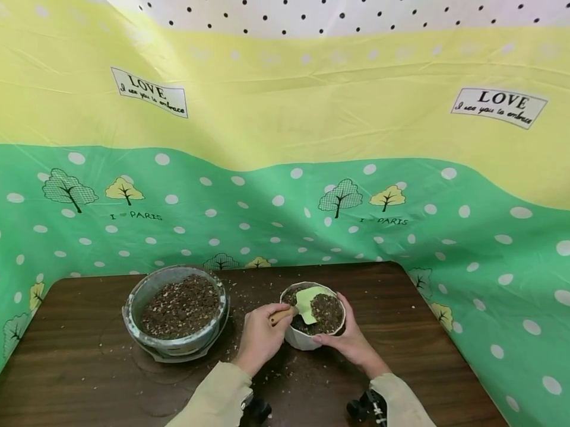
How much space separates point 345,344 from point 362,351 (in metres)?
0.03

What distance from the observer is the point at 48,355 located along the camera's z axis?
54.1 centimetres

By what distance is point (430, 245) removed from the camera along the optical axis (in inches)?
28.49

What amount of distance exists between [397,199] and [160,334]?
612 millimetres

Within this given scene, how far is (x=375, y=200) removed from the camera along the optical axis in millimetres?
678

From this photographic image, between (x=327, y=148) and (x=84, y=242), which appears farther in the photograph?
(x=84, y=242)

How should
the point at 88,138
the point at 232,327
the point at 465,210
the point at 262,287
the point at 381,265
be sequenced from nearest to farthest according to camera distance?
the point at 88,138 → the point at 465,210 → the point at 232,327 → the point at 262,287 → the point at 381,265

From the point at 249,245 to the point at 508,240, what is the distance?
1.745ft

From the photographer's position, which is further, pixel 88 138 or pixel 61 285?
pixel 61 285

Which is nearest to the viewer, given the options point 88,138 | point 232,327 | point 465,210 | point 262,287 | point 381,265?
point 88,138

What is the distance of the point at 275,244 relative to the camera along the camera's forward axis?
2.417 ft

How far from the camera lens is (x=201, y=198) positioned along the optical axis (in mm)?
589

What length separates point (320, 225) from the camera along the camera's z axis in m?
0.67

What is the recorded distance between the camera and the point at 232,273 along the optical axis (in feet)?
2.61

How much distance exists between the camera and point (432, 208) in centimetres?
66.9

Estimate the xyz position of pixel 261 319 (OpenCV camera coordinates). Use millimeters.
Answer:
(-40, 202, 471)

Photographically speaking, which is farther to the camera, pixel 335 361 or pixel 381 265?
pixel 381 265

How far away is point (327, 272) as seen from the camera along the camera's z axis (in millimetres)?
832

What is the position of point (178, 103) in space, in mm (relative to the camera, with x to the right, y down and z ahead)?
(-150, -173, 377)

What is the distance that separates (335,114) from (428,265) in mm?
517

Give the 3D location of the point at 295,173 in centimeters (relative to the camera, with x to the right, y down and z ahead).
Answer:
(2.0, -9.2, 58.0)

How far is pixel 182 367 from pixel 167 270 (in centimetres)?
22.5

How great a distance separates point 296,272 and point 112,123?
614 millimetres
